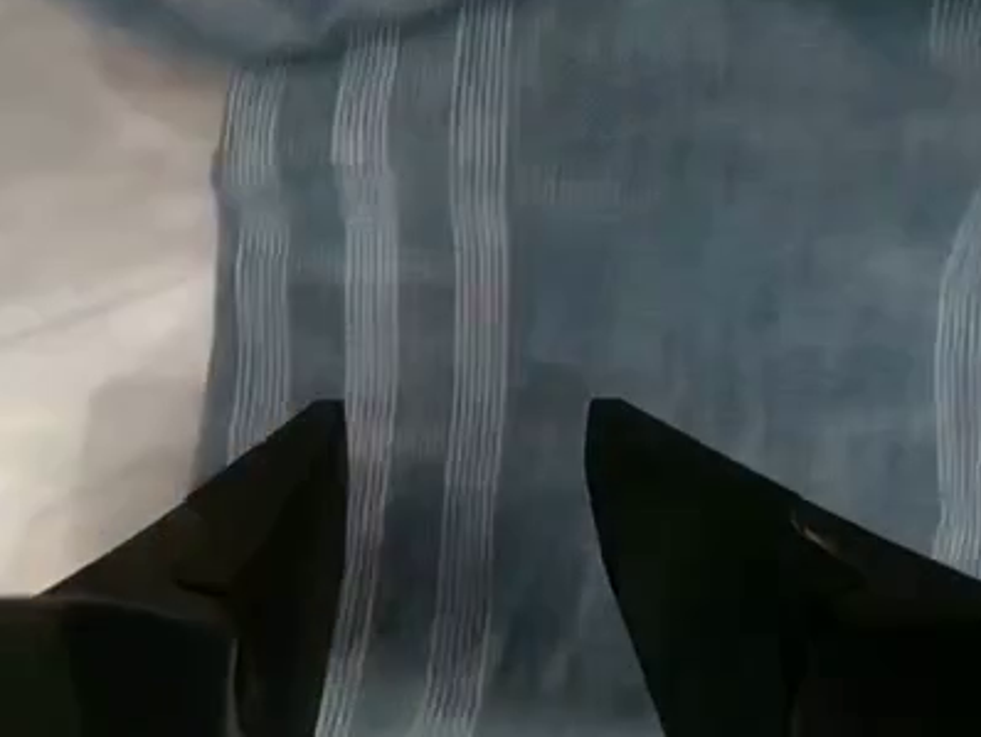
what is distance of the cloth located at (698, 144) to the camera Answer: I'd say 0.120 metres.
how far left right up down to get on the cloth Answer: Correction is 0.036 metres to the right and 0.037 metres up.
